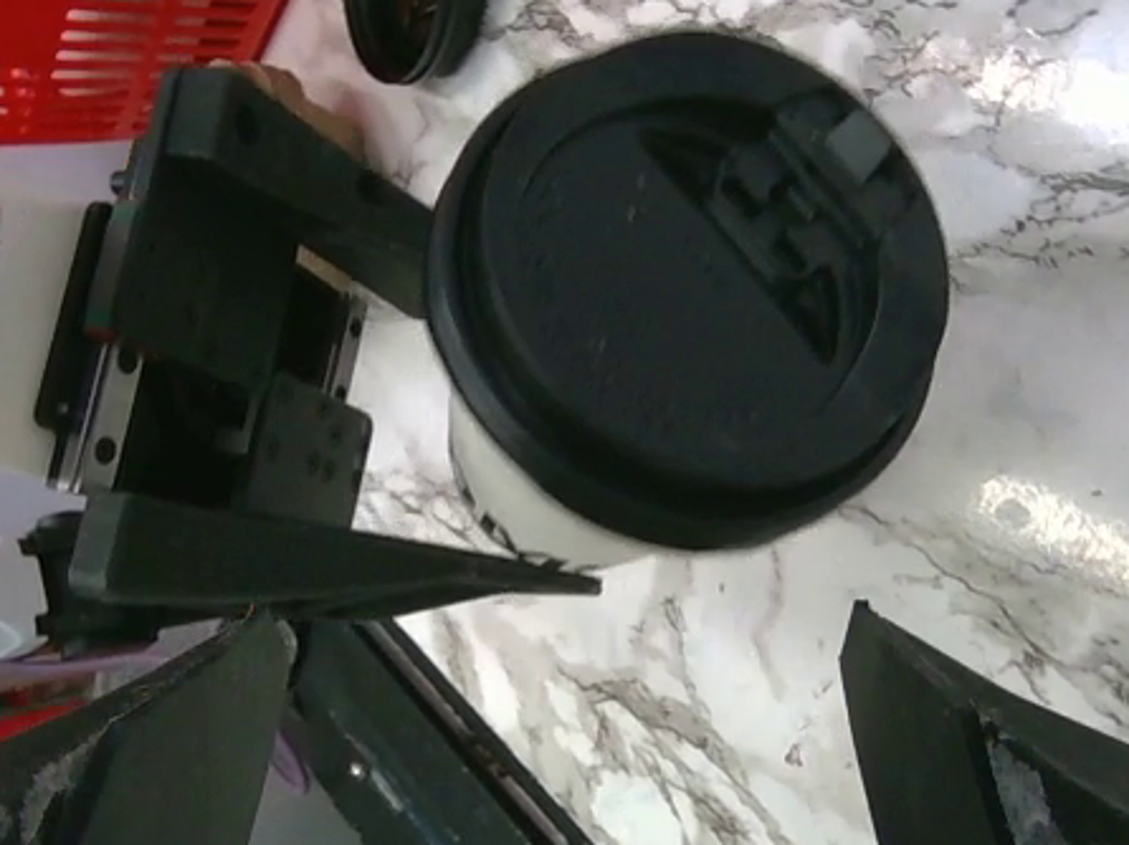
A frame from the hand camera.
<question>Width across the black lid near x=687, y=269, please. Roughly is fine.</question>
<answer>8 centimeters</answer>
